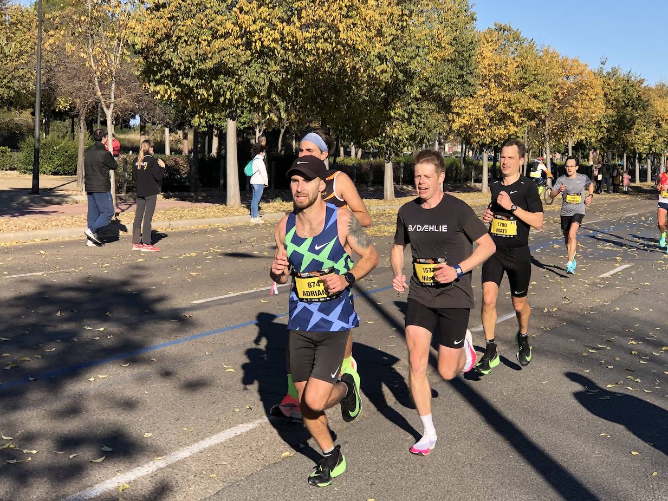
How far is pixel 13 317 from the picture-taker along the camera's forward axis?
795cm

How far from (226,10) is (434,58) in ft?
41.6

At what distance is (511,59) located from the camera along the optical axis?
38577 mm

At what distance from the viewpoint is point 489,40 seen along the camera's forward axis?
3850 centimetres

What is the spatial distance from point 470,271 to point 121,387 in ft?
9.31

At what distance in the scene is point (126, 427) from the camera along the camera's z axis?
497 cm

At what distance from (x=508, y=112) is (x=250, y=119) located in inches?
519

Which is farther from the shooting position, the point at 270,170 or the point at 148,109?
the point at 148,109

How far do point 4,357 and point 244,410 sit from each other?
2.46 m

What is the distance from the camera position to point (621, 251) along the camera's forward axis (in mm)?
16615

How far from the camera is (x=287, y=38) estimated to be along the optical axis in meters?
20.9

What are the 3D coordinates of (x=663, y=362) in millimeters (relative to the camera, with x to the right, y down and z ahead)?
(3211, 1088, 7268)

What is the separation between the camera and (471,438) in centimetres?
501

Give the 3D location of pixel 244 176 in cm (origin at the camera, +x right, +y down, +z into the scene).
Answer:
(-406, -335, 3366)

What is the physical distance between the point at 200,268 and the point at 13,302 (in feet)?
11.6

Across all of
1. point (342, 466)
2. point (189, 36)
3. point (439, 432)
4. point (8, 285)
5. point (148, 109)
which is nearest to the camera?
point (342, 466)

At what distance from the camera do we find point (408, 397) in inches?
231

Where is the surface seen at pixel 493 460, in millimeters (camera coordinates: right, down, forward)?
(992, 1309, 4644)

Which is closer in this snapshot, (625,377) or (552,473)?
(552,473)

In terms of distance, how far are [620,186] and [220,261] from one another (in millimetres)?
50583

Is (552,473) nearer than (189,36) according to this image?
Yes

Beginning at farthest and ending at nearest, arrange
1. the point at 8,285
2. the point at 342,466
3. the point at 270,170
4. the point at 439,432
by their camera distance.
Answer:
the point at 270,170 > the point at 8,285 > the point at 439,432 > the point at 342,466

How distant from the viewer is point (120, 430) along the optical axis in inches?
193
